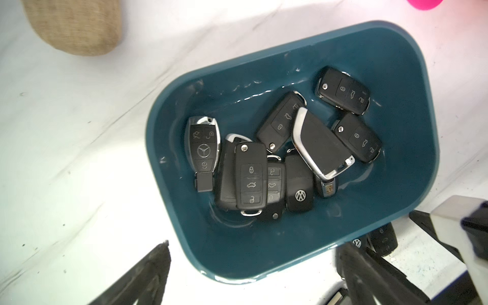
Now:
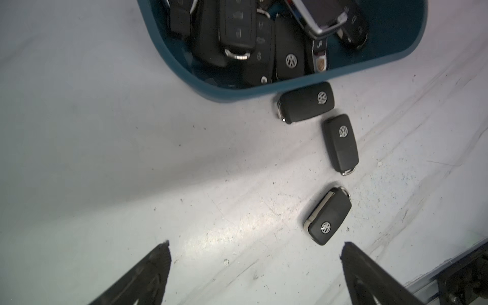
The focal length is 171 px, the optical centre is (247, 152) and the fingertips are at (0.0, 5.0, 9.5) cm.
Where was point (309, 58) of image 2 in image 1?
[318, 184]
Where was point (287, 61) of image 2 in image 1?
[297, 196]
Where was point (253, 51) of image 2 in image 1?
[264, 206]
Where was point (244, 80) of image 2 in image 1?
[258, 218]
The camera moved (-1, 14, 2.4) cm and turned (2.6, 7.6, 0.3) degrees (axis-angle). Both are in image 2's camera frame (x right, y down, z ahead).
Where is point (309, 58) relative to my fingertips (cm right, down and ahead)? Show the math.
Match in image 1: (318, 184)
Lens distortion: small
Without the rotation = (318, 184) rotated by (-2.6, -7.6, -0.3) degrees = (293, 190)
Disparity in y = 190 − 58 = 132 px
Pixels from centre = 190 − 152 = 38 px
Depth = (focal length × move down − pixels from centre × move ahead) / disparity = (171 × 14 − 38 × 2.4) / 132 = (2394 − 91.2) / 132 = 2302.8 / 132 = 17.4 cm
Right of the camera ≈ 6.2 cm
Down from the camera ≈ -9.0 cm
Offset = (right, down, depth) − fingertips = (6.2, -9.0, 17.4) − (0.0, 5.0, 9.5) = (6.2, -14.0, 7.9) cm
Would closing now pinch that exact spot? no
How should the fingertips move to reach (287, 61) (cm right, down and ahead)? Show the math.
Match in image 1: (297, 196)
Lens distortion: small
Without the rotation = (297, 196) rotated by (-2.6, -7.6, -0.3) degrees = (274, 203)
Disparity in y = 203 − 61 = 142 px
Pixels from centre = 203 − 152 = 51 px
Depth = (focal length × move down − pixels from centre × move ahead) / disparity = (171 × 14 − 51 × 2.4) / 142 = (2394 − 122.4) / 142 = 2271.6 / 142 = 16.0 cm
Right of the camera ≈ 3.7 cm
Down from the camera ≈ -8.0 cm
Offset = (right, down, depth) − fingertips = (3.7, -8.0, 16.0) − (0.0, 5.0, 9.5) = (3.7, -13.0, 6.5) cm
Would closing now pinch that exact spot? no
